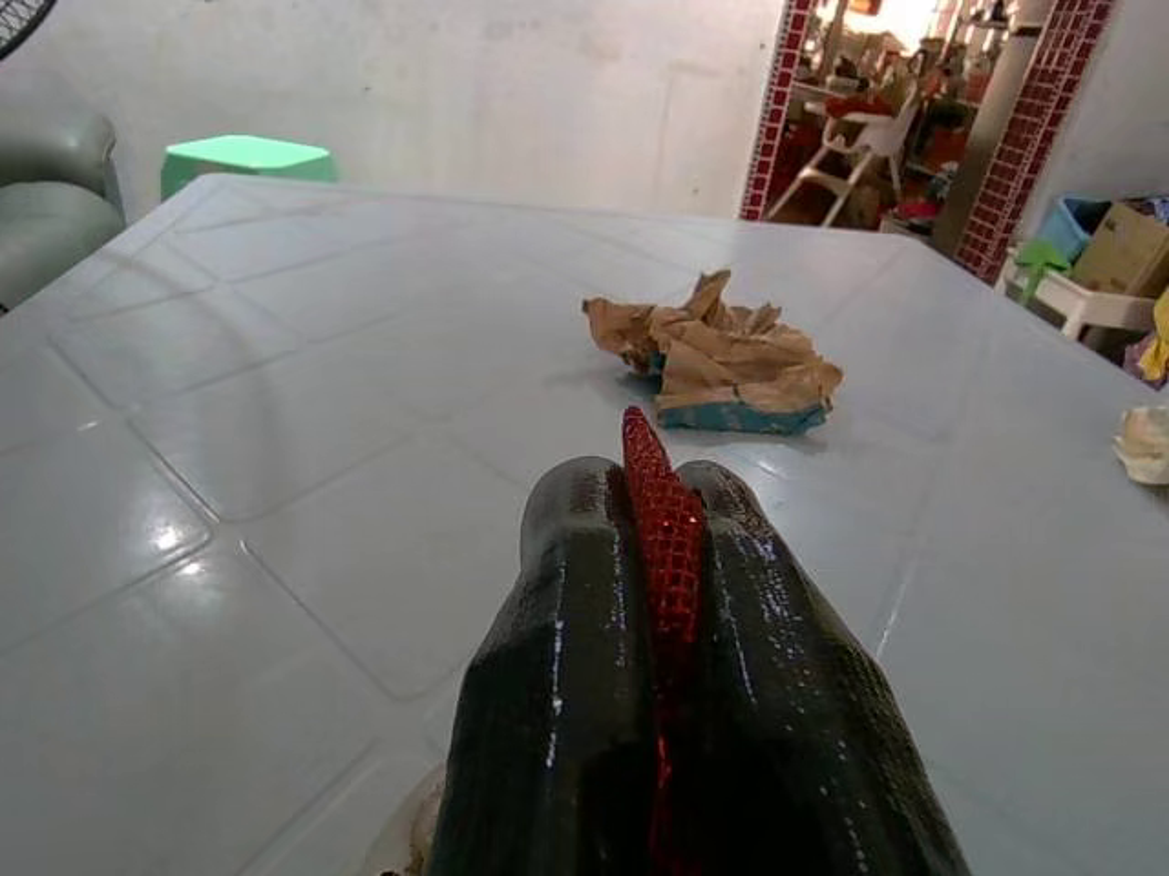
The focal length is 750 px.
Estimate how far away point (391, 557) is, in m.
0.280
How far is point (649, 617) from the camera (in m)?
0.064
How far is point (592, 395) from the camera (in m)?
0.417
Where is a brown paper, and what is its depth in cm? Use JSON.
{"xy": [727, 354], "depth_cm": 44.5}
